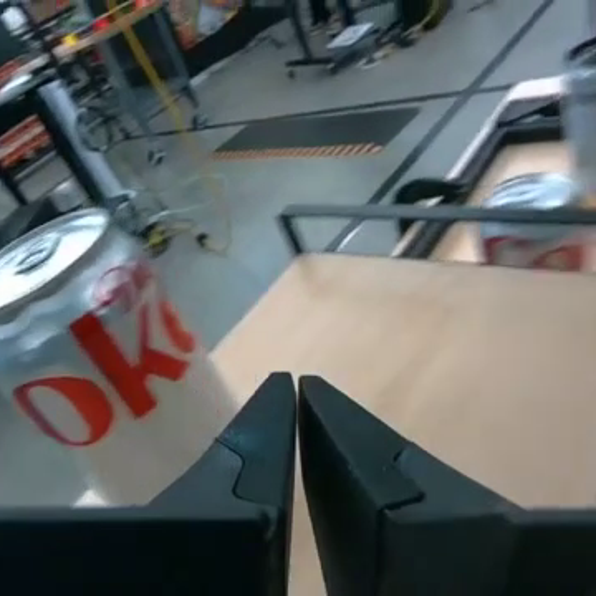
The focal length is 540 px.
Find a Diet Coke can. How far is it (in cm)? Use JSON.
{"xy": [70, 358], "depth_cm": 15.3}
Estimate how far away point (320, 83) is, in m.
3.928
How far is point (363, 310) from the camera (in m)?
0.280
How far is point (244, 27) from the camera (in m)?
5.261
